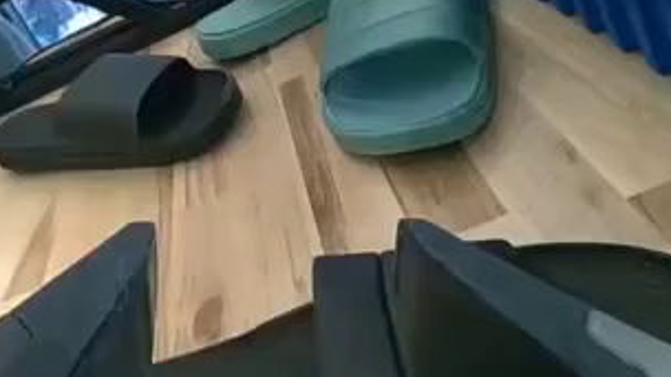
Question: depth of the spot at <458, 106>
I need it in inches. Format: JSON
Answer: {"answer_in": 15.5}

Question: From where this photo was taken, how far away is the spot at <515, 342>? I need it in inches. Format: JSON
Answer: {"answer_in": 3.0}

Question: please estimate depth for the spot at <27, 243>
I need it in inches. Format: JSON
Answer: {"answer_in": 19.5}

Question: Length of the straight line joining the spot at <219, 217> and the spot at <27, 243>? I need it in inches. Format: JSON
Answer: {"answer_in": 6.5}

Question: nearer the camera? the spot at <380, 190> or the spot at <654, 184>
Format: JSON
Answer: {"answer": "spot at <654, 184>"}

